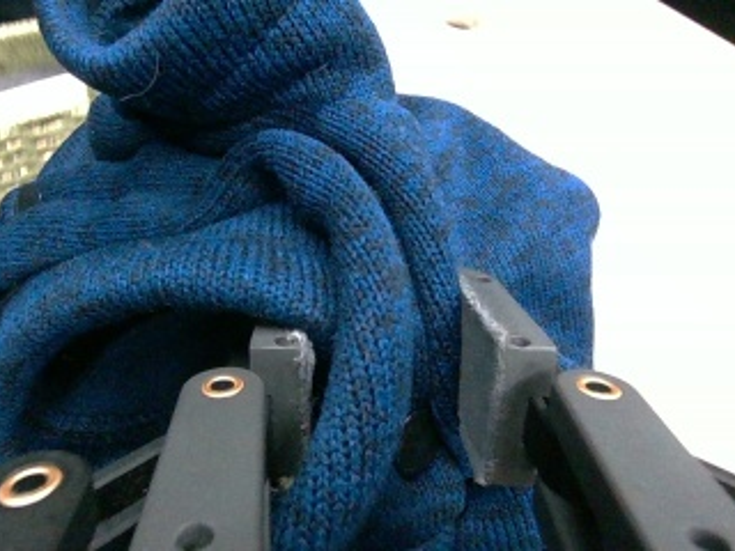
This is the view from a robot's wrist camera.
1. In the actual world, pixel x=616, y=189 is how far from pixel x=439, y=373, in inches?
About 14.8 in.
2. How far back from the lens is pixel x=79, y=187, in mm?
About 107 mm.
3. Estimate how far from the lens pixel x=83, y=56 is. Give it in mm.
About 87 mm.
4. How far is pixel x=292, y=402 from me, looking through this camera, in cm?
About 7.8 cm.
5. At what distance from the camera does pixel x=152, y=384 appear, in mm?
About 94 mm.
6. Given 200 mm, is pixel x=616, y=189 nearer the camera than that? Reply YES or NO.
NO.
